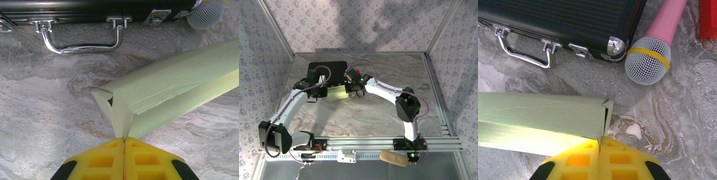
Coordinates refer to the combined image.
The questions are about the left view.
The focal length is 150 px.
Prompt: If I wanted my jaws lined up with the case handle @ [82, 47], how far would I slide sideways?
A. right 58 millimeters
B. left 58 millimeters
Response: B

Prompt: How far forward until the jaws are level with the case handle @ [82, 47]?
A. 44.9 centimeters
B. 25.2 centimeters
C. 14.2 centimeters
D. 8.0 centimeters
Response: C

